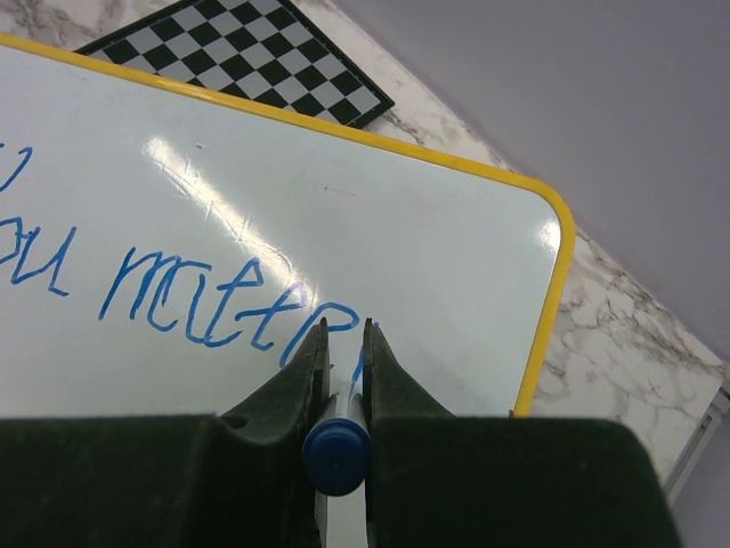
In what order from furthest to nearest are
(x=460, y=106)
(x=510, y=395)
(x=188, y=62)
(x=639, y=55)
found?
(x=460, y=106)
(x=188, y=62)
(x=639, y=55)
(x=510, y=395)

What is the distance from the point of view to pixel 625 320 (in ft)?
1.997

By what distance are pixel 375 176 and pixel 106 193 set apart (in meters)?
0.127

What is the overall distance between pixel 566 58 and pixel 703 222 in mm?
249

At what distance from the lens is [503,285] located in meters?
0.198

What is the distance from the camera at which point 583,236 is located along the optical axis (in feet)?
2.110

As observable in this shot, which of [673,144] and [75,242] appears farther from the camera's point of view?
[673,144]

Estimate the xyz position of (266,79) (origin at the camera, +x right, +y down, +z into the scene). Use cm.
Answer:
(-14.1, -27.2, 61.5)

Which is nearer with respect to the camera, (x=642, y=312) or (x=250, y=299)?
(x=250, y=299)

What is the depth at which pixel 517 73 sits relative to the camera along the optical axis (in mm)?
566

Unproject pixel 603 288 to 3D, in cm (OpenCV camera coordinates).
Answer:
(32.9, 1.6, 62.0)

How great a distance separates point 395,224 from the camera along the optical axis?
204 millimetres

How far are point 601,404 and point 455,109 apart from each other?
0.461m

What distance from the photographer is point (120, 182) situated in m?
0.210

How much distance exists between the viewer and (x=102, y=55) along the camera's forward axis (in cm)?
58.8

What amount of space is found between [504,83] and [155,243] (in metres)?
0.532

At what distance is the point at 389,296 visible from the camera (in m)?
0.199

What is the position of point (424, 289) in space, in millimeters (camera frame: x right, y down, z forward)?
(25, 6, 200)

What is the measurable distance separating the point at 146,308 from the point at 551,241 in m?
0.185

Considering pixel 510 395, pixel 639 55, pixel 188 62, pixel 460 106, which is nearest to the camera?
pixel 510 395

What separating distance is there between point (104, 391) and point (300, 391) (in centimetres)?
15.0

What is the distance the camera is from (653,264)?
1.985 ft

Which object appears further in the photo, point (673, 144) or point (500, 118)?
point (500, 118)
